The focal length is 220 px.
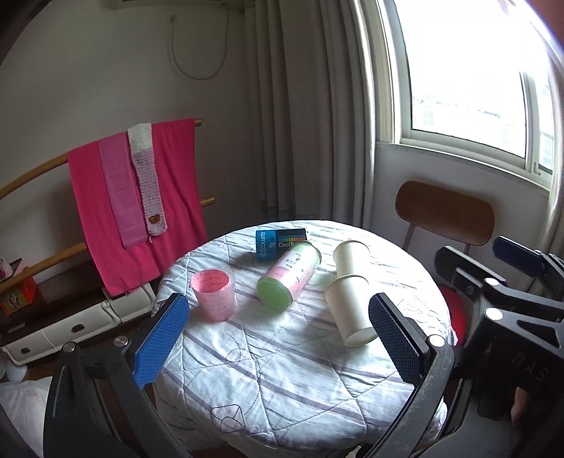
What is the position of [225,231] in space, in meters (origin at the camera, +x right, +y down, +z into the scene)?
(-0.384, -0.002, 1.593)

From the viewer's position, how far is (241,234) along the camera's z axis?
1.940 ft

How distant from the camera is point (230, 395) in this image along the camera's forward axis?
0.203 metres

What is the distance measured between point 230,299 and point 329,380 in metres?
0.187

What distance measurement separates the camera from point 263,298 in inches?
13.59

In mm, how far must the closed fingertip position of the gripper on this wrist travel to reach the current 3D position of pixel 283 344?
191

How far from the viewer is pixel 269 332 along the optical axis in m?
0.297

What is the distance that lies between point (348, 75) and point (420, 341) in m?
1.025

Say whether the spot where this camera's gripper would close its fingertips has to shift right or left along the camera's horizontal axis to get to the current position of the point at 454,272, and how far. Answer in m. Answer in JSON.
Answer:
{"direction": "right", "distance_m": 0.094}

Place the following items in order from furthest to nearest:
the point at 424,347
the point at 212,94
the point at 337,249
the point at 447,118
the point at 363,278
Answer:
the point at 212,94 → the point at 447,118 → the point at 337,249 → the point at 363,278 → the point at 424,347

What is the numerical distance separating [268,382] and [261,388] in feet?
0.039

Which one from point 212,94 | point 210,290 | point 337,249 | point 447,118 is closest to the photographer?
point 210,290

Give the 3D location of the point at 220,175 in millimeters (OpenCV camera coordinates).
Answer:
(-393, -399, 1454)

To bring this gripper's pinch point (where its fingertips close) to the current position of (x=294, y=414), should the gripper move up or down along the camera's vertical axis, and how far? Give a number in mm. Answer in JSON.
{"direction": "down", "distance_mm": 169}

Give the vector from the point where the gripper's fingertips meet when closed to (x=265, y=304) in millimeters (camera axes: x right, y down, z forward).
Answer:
(-19, 88, 222)

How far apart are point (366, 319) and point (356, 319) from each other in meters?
0.013

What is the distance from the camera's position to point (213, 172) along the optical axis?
4.646 ft

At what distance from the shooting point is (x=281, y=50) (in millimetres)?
929

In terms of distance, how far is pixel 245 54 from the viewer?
125.4cm

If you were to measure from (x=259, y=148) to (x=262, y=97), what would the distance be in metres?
0.359

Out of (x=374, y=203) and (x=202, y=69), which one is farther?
(x=202, y=69)

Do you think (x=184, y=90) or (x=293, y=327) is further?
(x=184, y=90)

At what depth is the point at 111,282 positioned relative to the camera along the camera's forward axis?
87.7cm

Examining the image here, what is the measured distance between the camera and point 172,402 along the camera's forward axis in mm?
196

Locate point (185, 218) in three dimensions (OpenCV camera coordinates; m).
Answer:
(-0.493, -0.076, 1.105)

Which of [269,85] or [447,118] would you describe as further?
[269,85]

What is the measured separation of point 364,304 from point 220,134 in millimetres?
1443
